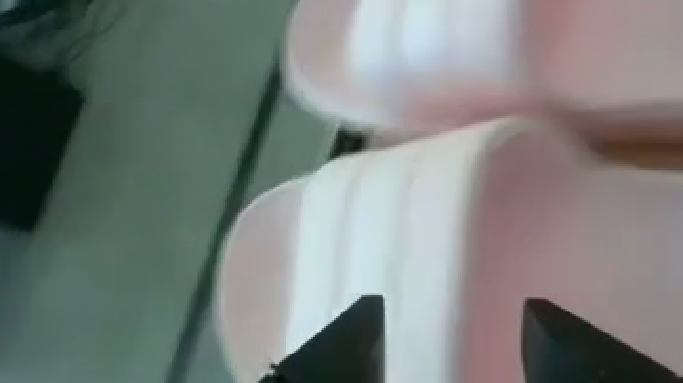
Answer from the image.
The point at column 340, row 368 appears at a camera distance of 76 mm.
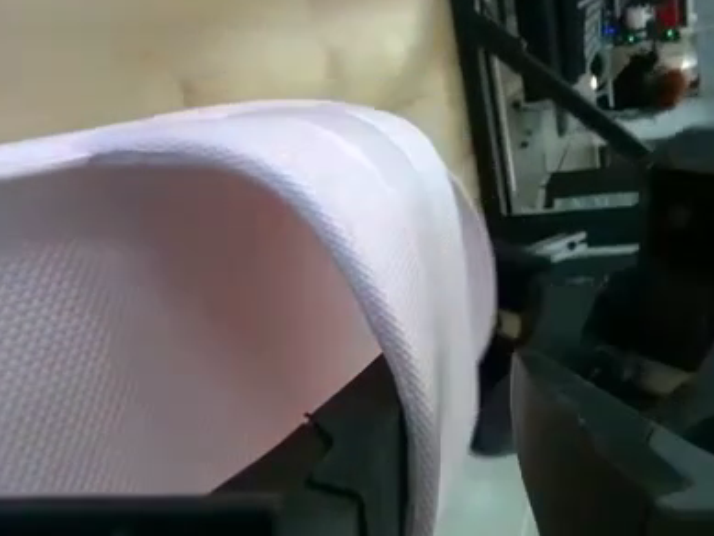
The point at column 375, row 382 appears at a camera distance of 88 mm.
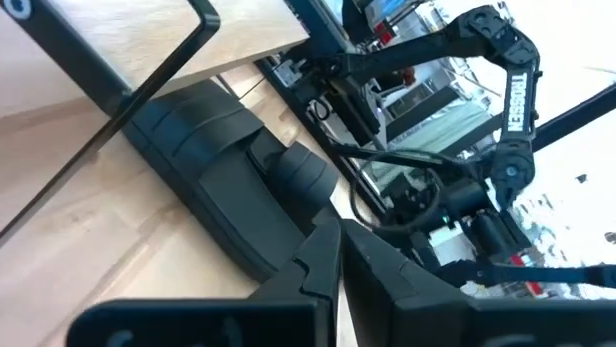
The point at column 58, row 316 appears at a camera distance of 196 mm.
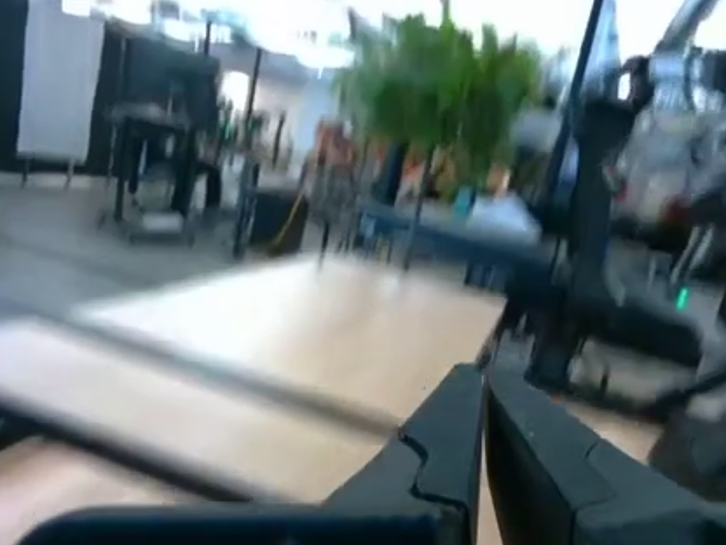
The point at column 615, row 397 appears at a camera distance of 700 mm.
